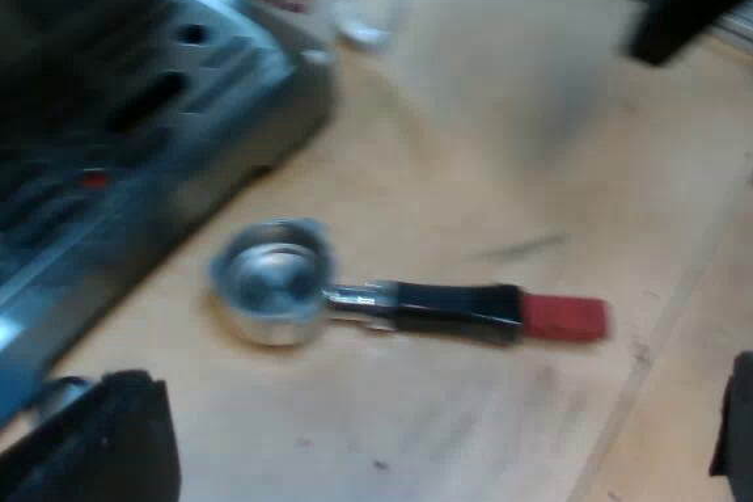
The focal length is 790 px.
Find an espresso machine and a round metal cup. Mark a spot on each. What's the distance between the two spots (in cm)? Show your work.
Espresso machine: at (149, 98), depth: about 43.0 cm
Round metal cup: at (275, 269), depth: about 41.9 cm
Gap across the image: about 11.4 cm
Depth gap = 43.0 - 41.9 = 1.1 cm
Total distance = sqrt(gap across the image^2 + depth gap^2) = sqrt(11.4^2 + 1.1^2) = 11.5 cm
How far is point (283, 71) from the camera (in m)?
0.456
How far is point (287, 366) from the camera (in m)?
0.406
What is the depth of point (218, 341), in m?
0.409
